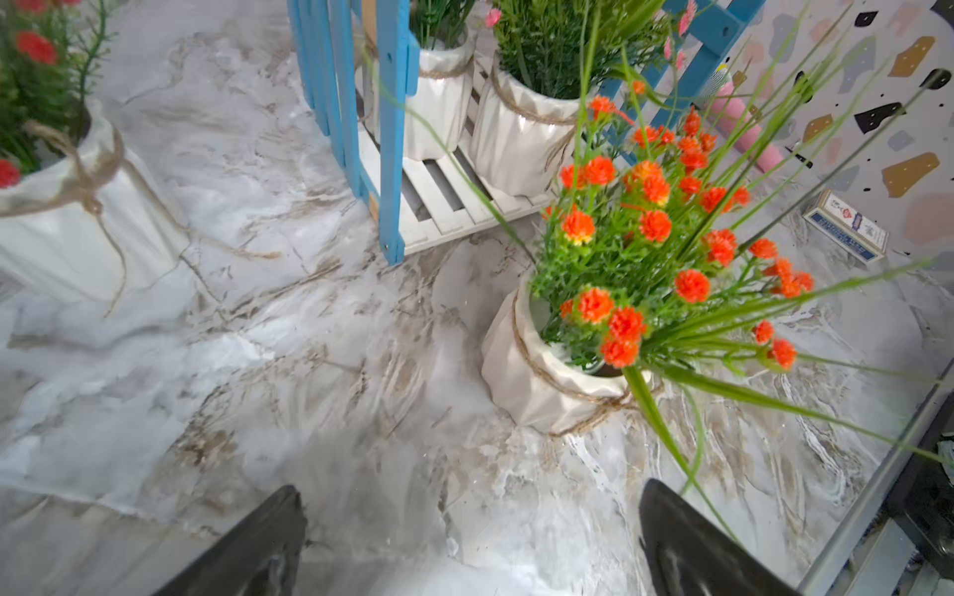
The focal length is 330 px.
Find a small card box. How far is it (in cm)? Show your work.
Pixel: (847, 227)
Edges: (836, 244), (860, 213)
Size in pixels = √((860 - 836)² + (244 - 213)²) = 39 px
Actual size ≈ 5.0 cm
Depth = focal length · actual size / size in pixels = 330 · 5.0 / 39 = 42.3 cm
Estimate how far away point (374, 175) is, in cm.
27.6
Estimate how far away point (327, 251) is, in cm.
25.4
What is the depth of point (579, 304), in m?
0.118
